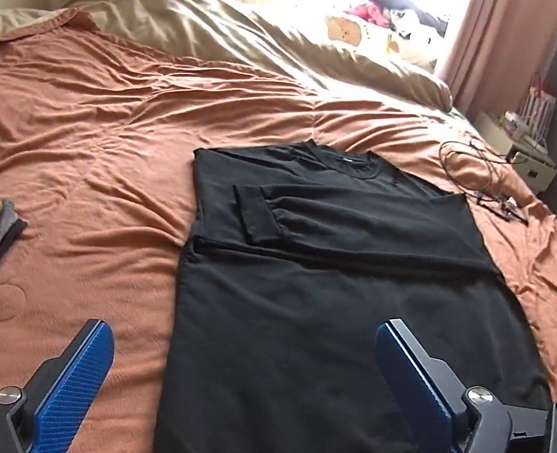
For the black long-sleeved shirt at <330, 313> and the orange bedspread at <80, 147>, which is farther from the camera? Reply in plain English.
=> The orange bedspread, by depth.
The beige duvet at <239, 39> is it farther from camera than the point at <210, 369>?
=> yes
Is the point at <115, 342> nearer to the camera than the point at <492, 364>, or the other way round? Reply in plain English.
=> Should be the point at <115, 342>.
Give an estimate of the distance between the black long-sleeved shirt at <330, 313> and the beige duvet at <239, 39>. Reply in plain English.
=> 881 millimeters or so.
